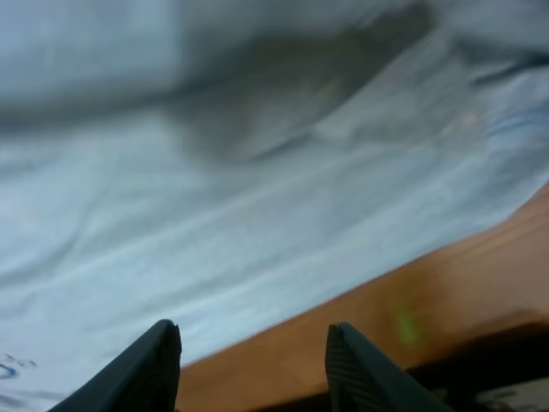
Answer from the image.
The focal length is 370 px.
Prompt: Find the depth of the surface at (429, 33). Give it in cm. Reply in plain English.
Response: From the viewpoint of this photo, the surface at (429, 33) is 11.1cm away.

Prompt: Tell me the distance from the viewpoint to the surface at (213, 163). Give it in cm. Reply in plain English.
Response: The camera sees the surface at (213, 163) at a depth of 14.9cm.

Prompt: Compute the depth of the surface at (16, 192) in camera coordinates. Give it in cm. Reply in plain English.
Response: Measured from the camera, the surface at (16, 192) is 15.9cm away.

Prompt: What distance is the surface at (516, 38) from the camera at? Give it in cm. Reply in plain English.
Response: Seen from the camera, the surface at (516, 38) lies at a depth of 11.5cm.

